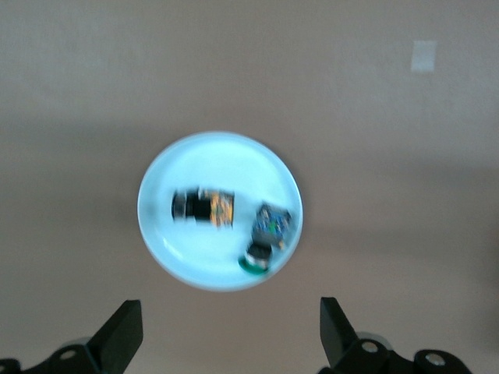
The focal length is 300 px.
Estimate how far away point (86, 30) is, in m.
0.305
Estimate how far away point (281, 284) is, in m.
0.383
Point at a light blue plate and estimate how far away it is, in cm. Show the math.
Pixel: (198, 252)
Edges: (138, 211), (302, 211)
Size in the image = 302 - 138 = 164 px
Real size: about 18.4 cm
Distance from the camera = focal length * real size / size in the image = 300 * 18.4 / 164 = 33.7 cm
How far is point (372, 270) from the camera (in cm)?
37.7
